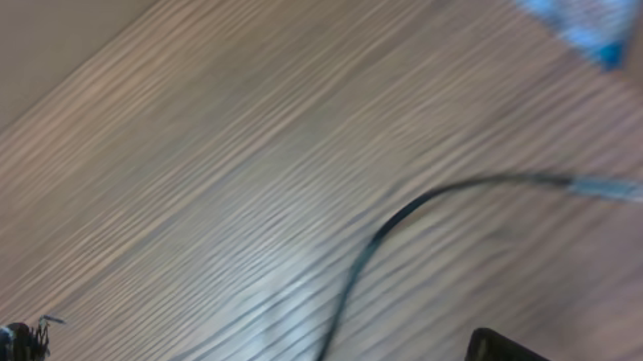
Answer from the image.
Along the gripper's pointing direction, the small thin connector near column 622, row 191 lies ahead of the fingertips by 156 millimeters.
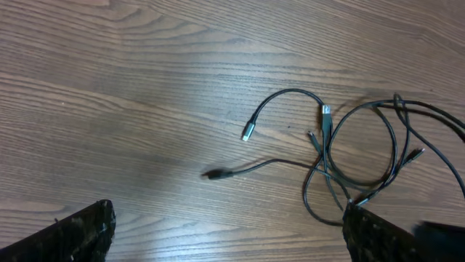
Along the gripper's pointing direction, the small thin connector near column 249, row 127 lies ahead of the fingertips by 250 millimeters.
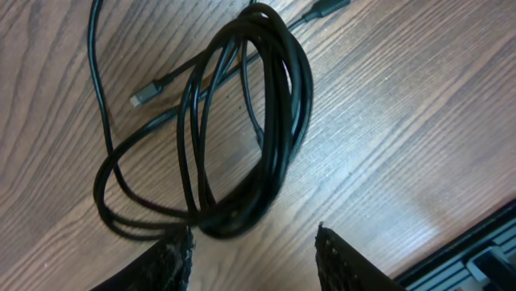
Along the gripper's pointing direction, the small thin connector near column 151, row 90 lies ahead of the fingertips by 146 millimeters.
